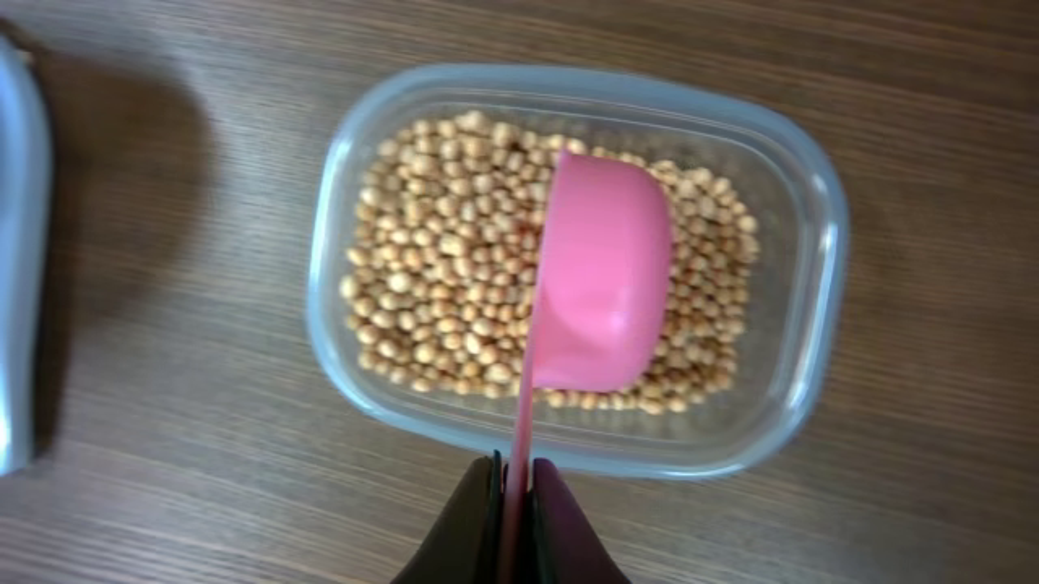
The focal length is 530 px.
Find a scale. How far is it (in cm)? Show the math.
Location: (26, 164)
Opposite edges: (25, 62), (25, 464)
Apparent size = 464 − 62 = 402 px
Real size ≈ 19.0 cm
Depth = focal length × real size ÷ apparent size = 530 × 19.0 ÷ 402 = 25.0 cm
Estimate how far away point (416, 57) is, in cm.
23.3
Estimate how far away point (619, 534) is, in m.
0.233
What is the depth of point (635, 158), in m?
0.192
